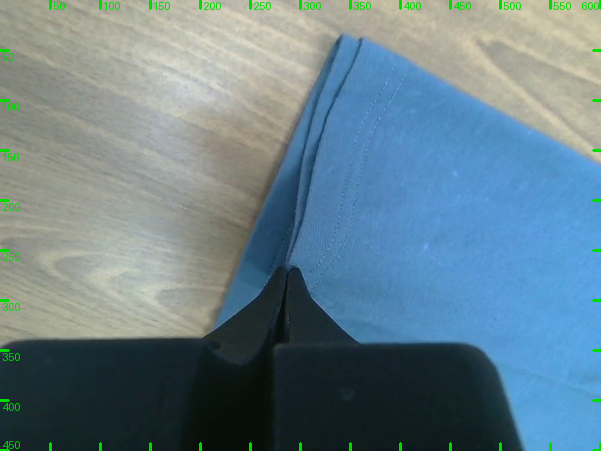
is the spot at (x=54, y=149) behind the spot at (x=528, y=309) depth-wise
No
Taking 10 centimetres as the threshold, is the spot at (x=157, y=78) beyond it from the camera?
Yes
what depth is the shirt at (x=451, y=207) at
18.3 centimetres
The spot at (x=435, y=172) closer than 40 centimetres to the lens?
Yes
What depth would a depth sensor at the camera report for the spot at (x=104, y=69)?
14.6 centimetres
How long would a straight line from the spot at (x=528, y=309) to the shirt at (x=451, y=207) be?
8.3 centimetres
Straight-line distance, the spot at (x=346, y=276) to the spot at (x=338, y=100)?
8.3 centimetres
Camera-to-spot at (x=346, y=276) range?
18.2 centimetres
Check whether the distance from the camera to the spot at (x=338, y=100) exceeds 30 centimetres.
No
